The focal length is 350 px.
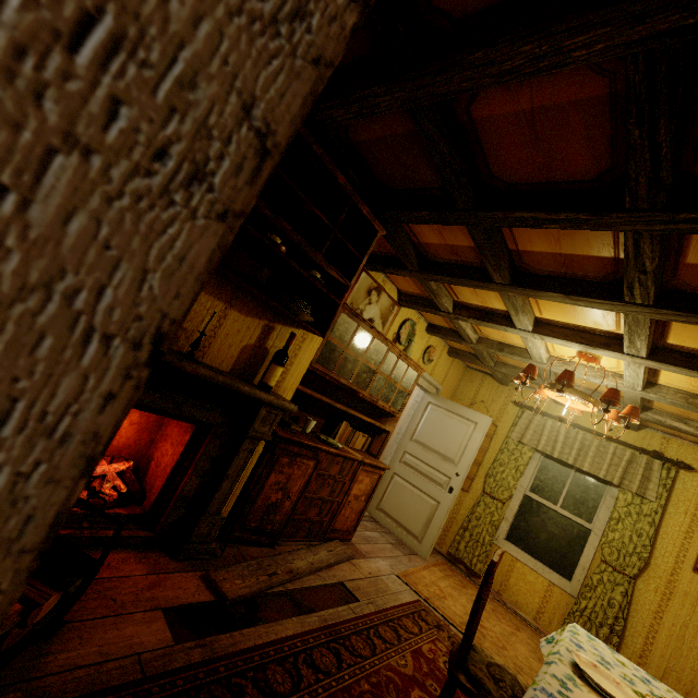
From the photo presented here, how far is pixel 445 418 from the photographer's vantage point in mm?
5215

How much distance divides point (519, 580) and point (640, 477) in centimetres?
203

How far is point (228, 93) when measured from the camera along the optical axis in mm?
327

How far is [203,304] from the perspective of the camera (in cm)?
217

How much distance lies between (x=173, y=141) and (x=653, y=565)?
19.2 feet

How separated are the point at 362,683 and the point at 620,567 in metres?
3.75

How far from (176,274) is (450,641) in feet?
12.9

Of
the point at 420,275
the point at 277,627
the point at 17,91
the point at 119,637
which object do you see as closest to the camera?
the point at 17,91

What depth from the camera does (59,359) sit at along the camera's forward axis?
0.29 m

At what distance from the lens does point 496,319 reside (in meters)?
3.54

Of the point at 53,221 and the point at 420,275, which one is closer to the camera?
the point at 53,221

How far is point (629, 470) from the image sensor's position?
4.34m

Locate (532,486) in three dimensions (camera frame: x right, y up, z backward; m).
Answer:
(2.66, -2.00, -5.06)

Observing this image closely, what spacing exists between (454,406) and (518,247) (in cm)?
324

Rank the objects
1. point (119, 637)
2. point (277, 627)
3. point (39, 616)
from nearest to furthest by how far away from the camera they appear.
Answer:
point (39, 616)
point (119, 637)
point (277, 627)

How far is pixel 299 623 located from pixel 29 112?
288 centimetres

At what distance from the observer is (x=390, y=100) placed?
165 cm

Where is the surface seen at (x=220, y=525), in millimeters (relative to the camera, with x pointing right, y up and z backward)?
(-926, -1273, -2521)

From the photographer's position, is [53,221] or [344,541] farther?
[344,541]

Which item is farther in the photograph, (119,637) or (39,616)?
(119,637)

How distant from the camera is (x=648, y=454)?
432 cm

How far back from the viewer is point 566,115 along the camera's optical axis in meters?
1.44

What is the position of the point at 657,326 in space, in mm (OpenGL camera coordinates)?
(2178, 158, -2467)
